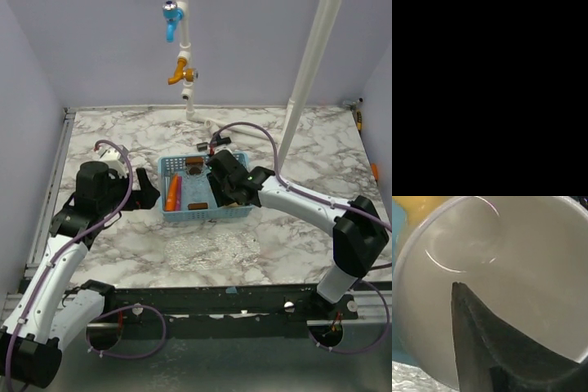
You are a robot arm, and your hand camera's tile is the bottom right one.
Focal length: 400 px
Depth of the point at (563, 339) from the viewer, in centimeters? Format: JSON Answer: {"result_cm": 16.4}
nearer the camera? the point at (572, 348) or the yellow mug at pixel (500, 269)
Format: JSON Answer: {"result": "point at (572, 348)"}
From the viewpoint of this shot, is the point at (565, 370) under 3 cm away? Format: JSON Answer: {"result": false}
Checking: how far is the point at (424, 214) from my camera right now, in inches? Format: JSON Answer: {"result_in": 5.0}
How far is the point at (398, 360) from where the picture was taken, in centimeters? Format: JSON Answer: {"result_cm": 16.7}
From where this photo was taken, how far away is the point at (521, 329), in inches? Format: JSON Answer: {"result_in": 7.0}
